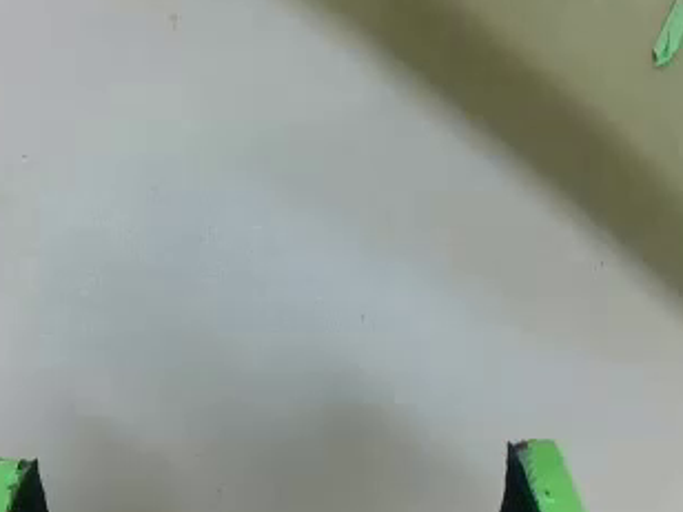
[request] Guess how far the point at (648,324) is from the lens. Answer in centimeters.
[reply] 27.8
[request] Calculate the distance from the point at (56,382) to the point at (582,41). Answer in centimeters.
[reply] 21.8
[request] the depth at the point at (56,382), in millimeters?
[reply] 235
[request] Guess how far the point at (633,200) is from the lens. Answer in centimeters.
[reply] 28.1
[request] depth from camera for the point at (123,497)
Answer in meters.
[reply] 0.236
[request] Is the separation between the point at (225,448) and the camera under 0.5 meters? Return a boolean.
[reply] true
